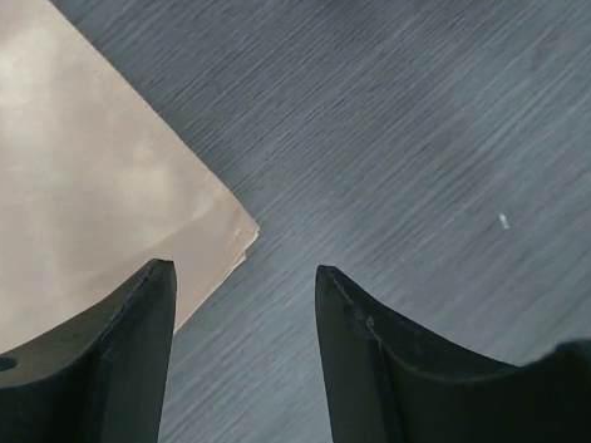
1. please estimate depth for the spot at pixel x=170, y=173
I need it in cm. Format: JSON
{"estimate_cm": 21.5}
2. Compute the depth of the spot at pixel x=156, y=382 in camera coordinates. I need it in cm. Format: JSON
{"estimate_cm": 11.9}
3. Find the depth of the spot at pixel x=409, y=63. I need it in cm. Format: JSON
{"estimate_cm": 23.7}
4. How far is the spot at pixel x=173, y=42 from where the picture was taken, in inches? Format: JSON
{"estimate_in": 8.3}
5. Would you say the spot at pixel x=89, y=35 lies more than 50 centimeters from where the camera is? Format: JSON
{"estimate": false}
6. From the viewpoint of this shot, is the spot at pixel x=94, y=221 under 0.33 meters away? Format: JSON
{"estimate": true}
